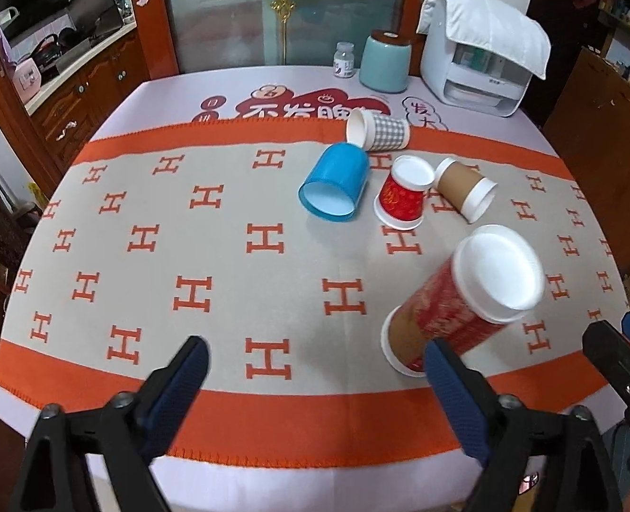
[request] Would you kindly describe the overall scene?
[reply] An indoor table is covered with a pale cloth that has a repeating orange pattern and orange borders. Several items stand or lie on it, mostly towards the right, with more objects along the back edge. Dark gripper fingers reach in from the bottom, and wooden furniture surrounds the table.
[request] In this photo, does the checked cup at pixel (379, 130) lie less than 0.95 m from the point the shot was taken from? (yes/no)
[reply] Yes.
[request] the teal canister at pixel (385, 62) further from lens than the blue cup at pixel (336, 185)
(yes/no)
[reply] Yes.
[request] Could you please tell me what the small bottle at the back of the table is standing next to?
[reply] A teal canister
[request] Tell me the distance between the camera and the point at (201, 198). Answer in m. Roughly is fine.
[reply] The camera is 0.40 m from the point at (201, 198).
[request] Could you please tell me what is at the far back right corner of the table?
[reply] A white appliance with a cloth on top
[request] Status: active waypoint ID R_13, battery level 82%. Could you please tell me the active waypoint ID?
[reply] The active waypoint ID is R_13.
